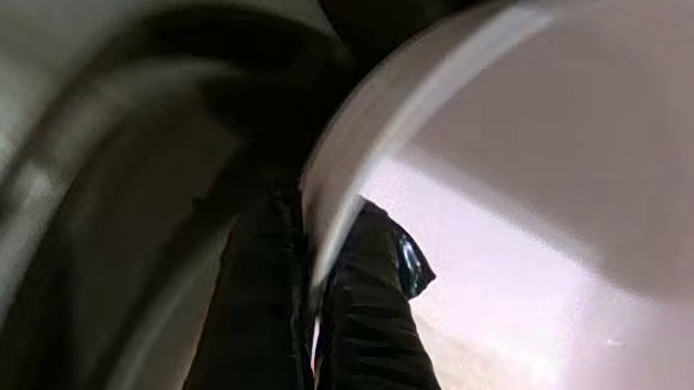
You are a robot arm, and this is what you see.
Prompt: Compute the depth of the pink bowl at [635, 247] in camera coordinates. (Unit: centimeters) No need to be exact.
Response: 17 cm

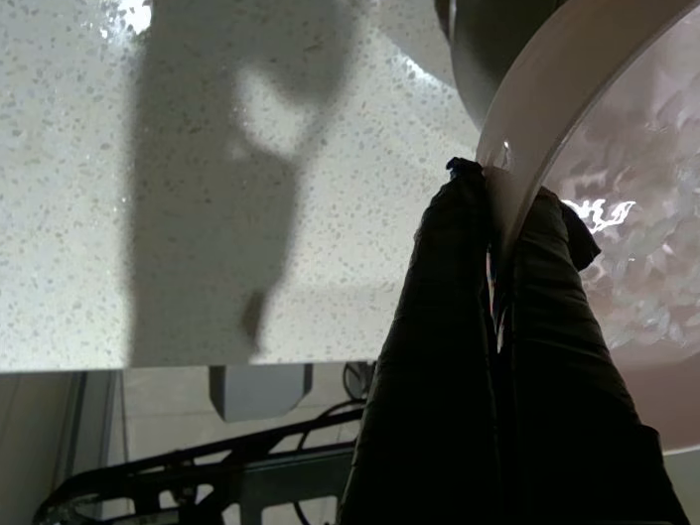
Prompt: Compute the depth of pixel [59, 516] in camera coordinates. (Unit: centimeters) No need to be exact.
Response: 44 cm

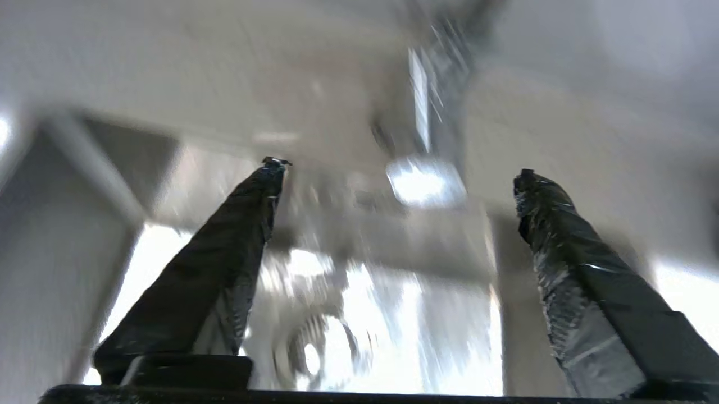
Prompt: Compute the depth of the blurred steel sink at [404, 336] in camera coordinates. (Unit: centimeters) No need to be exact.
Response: 47 cm

